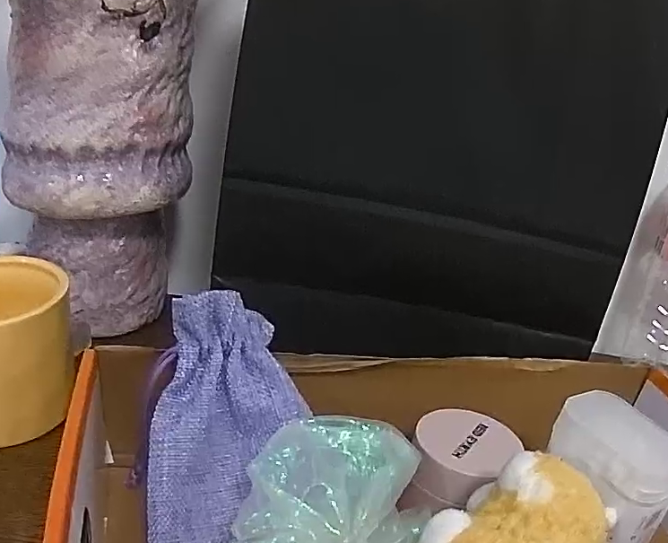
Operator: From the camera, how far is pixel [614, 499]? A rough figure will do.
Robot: Along the camera's viewing axis, pixel [614, 499] is 264 mm out.
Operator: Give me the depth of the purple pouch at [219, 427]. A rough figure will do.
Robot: The distance between the lens and the purple pouch at [219, 427] is 277 mm.
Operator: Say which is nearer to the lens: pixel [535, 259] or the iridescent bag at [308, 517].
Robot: Depth-wise, of pixel [535, 259] and the iridescent bag at [308, 517], the nearer is the iridescent bag at [308, 517].
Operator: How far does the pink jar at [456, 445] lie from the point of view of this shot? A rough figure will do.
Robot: Judging by eye, the pink jar at [456, 445] is 304 mm from the camera.
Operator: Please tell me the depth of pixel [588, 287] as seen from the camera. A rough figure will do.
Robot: The camera is separated from pixel [588, 287] by 406 mm.
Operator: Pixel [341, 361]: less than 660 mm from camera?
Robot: Yes.
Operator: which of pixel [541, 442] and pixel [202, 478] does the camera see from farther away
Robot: Of the two, pixel [541, 442] and pixel [202, 478], the farther is pixel [541, 442].
